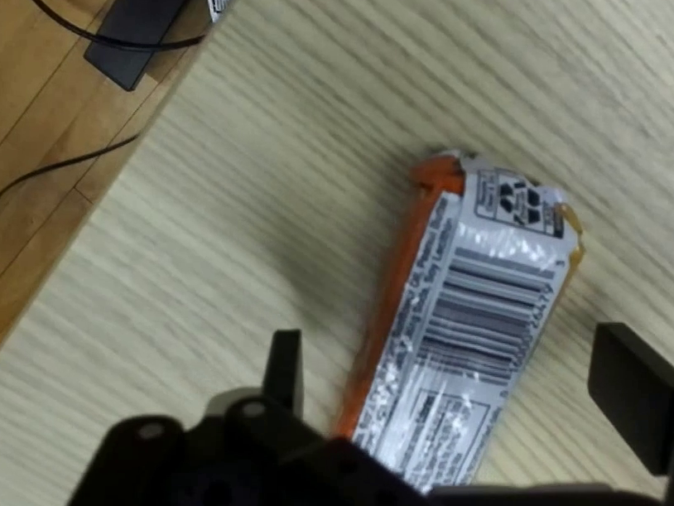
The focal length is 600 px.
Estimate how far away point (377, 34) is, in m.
0.148
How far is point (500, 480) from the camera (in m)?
0.194
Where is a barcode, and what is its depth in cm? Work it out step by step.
Position in the image: (498, 292)
Opposite edges: (466, 376), (508, 260)
Span in the image = √((508 − 466)² + (376 − 260)²) = 123 px
Real span ≈ 3.1 cm
Depth = focal length × real span / span in the image = 600 × 3.1 / 123 = 15.1 cm
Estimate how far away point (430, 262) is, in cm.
14.0
